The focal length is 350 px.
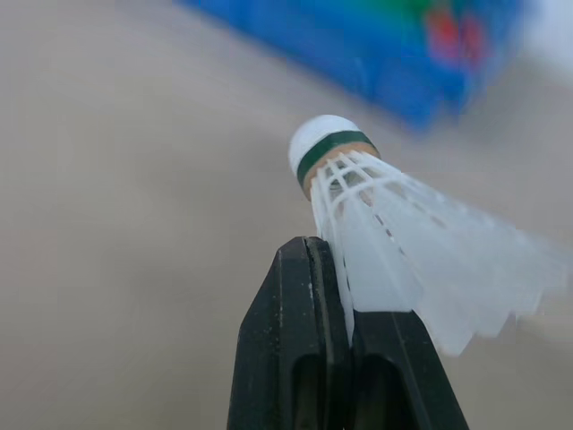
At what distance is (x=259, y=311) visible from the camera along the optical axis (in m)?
0.063

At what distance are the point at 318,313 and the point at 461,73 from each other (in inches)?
8.21

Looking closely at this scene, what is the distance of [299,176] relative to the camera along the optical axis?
0.369 ft

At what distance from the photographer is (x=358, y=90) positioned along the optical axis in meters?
0.258

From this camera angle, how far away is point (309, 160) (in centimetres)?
11.0

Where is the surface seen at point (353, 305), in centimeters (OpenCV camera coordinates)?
(1.2, 1.6, 6.3)

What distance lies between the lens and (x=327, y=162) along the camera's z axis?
0.105 metres

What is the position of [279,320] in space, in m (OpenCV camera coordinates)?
(-0.001, 0.018, 0.059)

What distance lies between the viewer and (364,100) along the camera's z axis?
0.844ft

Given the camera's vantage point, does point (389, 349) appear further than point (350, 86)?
No

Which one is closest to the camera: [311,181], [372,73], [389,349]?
[389,349]

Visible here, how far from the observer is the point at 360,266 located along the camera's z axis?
2.69 inches

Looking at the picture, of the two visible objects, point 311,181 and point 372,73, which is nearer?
point 311,181

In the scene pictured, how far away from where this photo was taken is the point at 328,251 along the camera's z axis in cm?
7.4

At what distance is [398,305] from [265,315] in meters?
0.024

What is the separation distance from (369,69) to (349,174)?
0.175 m

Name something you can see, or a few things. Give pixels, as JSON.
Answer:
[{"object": "shuttlecock", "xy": [394, 243]}]
